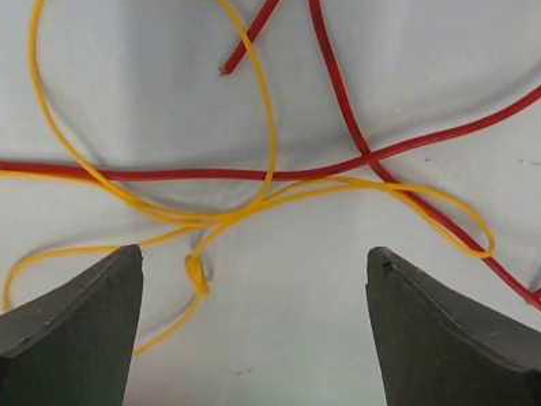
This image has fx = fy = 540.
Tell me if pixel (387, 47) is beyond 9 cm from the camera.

yes

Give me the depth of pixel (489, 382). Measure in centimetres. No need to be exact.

7 cm

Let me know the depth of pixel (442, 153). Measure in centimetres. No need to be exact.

18 cm

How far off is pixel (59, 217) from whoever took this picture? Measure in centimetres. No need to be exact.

19 cm

